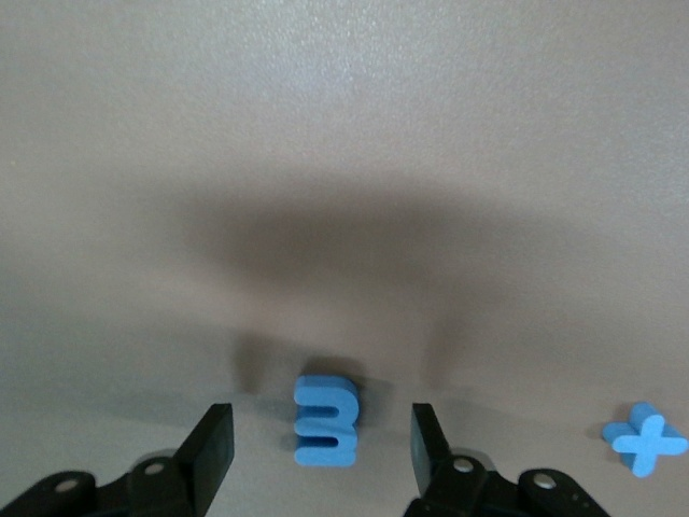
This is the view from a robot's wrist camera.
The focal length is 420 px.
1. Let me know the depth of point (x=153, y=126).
About 12.8 centimeters.
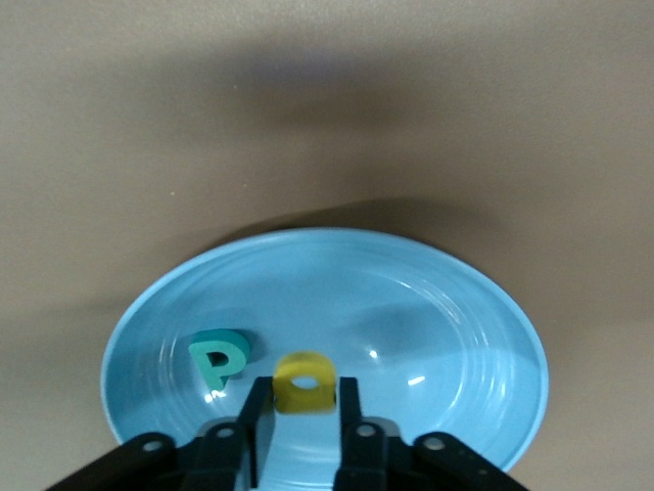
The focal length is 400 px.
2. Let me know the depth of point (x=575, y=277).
About 17.3 centimeters.
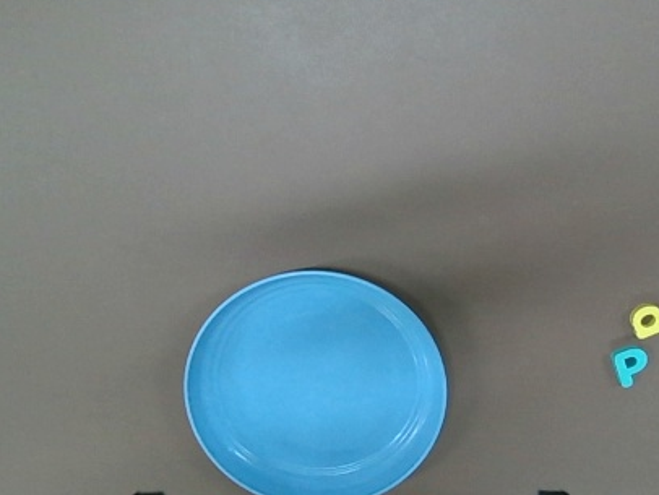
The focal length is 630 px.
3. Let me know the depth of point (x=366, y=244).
About 46.9 centimeters.
